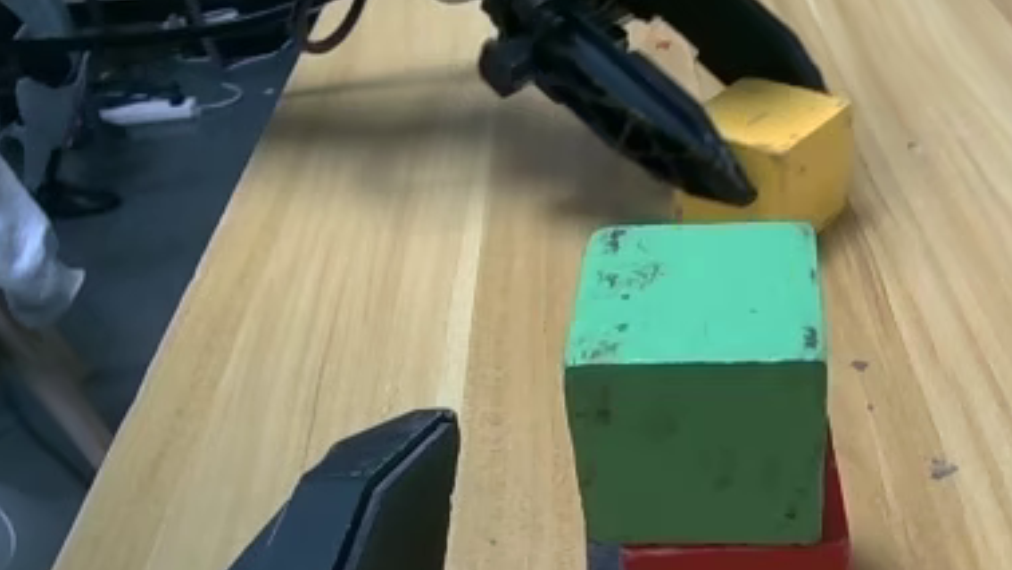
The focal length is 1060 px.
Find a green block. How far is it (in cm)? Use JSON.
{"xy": [700, 338], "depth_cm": 15.8}
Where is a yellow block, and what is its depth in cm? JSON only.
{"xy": [788, 132], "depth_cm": 29.5}
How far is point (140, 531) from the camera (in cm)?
23.9
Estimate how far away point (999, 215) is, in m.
0.33
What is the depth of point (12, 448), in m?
1.33
